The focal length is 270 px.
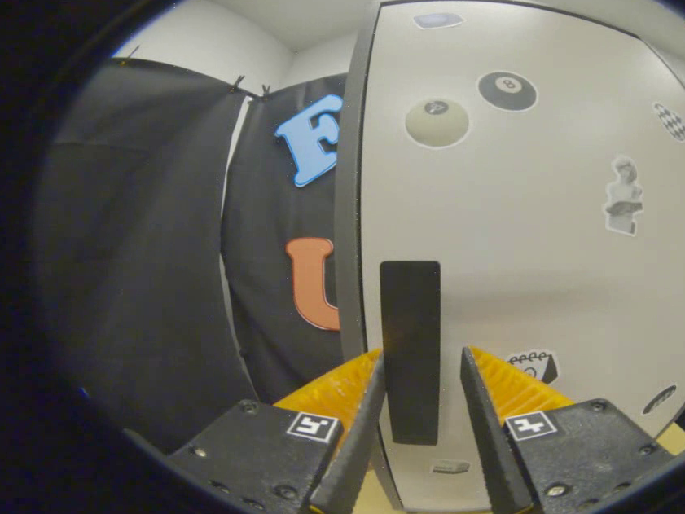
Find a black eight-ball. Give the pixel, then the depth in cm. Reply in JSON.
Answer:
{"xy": [507, 91], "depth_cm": 12.8}

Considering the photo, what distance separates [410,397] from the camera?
131 mm

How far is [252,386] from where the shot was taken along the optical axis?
94.0cm

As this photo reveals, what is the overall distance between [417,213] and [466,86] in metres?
0.118

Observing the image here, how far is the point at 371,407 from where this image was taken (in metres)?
0.093

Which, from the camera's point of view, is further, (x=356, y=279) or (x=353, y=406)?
(x=356, y=279)

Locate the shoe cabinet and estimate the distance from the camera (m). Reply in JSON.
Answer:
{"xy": [540, 219], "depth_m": 0.126}

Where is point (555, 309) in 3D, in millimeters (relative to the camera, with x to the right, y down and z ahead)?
(127, 39, 122)

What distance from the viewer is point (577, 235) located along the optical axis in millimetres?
115

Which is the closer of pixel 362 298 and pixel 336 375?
pixel 336 375

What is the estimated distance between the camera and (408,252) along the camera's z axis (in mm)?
160

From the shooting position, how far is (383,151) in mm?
165

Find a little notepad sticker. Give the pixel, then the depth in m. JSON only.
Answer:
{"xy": [535, 364], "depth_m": 0.126}

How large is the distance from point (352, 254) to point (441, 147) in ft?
0.325

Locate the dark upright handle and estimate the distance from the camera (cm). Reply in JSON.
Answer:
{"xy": [410, 350], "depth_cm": 13.1}

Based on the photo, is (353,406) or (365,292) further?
(365,292)

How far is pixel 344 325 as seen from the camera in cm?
17.8

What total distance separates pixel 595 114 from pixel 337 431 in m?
0.260

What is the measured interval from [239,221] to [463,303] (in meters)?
0.945

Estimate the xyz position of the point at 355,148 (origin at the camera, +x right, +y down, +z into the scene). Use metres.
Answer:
(0.005, -0.085, 0.172)

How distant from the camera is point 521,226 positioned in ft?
0.429

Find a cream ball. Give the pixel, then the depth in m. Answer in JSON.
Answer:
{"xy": [436, 122], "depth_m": 0.150}
